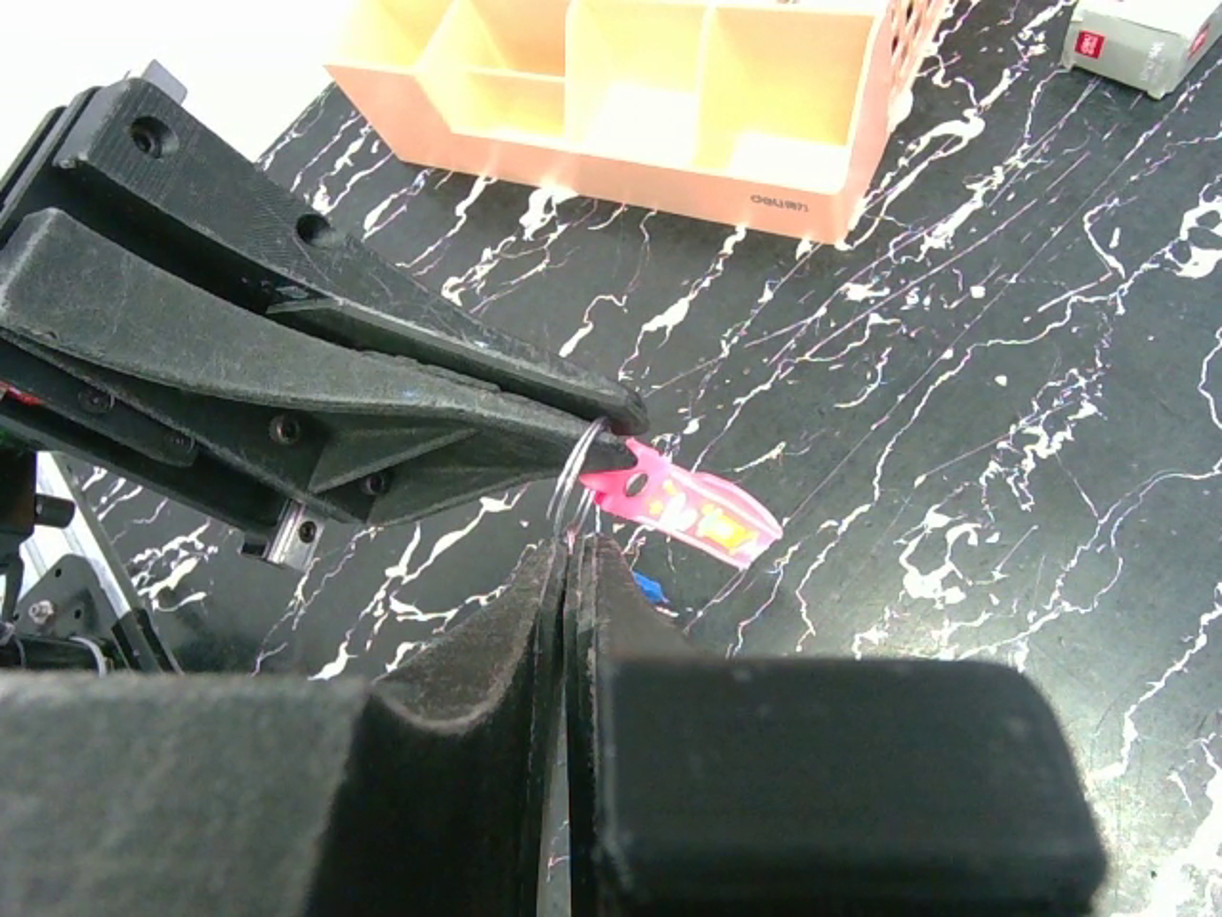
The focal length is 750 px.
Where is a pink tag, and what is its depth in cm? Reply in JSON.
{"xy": [697, 507], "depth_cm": 17.9}
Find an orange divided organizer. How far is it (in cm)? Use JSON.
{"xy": [749, 113], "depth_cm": 41.9}
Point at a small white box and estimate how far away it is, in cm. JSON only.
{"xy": [1138, 42], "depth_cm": 35.5}
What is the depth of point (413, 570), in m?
0.412
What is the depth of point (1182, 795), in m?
0.273
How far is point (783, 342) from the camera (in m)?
0.388
